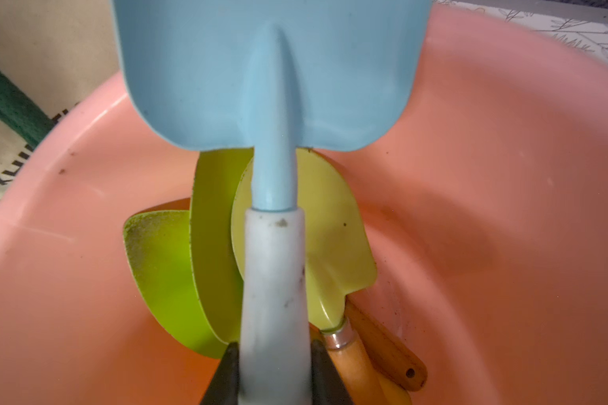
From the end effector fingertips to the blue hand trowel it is 90 millimetres.
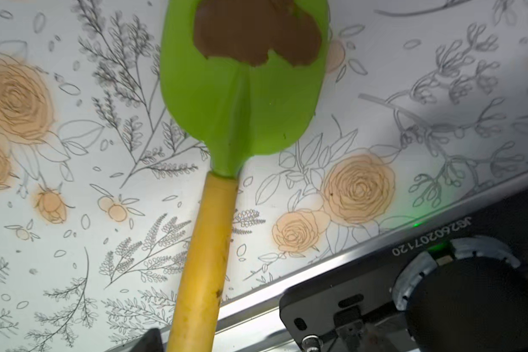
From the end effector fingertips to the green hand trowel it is 89 millimetres.
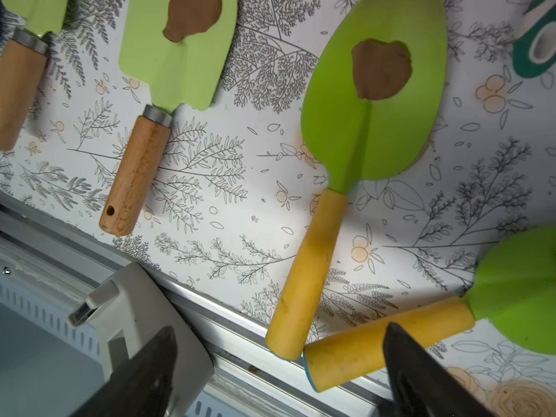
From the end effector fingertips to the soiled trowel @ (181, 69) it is 162 millimetres.
